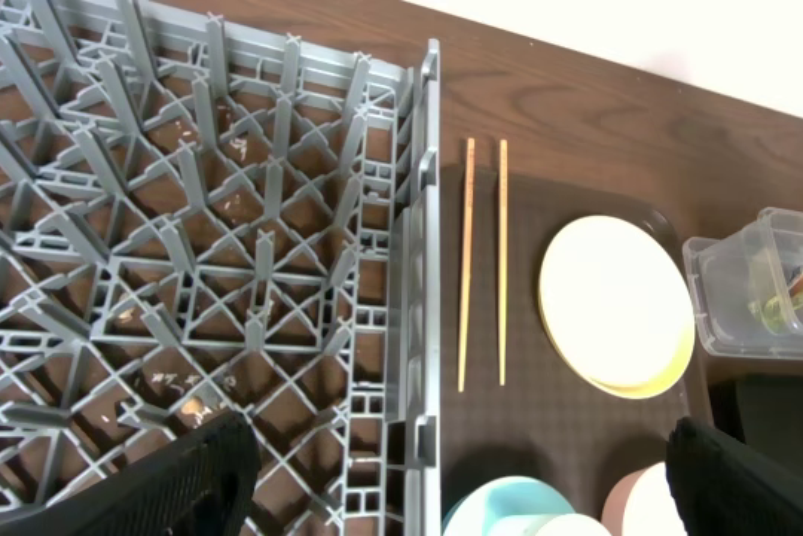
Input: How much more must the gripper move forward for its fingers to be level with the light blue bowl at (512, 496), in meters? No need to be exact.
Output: 0.17 m
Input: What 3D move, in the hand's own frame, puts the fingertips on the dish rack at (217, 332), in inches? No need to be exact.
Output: 7 in to the left, then 5 in down, then 9 in forward
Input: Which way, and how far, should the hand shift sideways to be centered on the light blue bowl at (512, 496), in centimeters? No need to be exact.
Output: 4 cm to the right
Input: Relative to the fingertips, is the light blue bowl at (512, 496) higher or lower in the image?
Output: Lower
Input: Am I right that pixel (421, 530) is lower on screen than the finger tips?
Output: Yes
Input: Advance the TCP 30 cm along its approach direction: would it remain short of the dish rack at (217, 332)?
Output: No
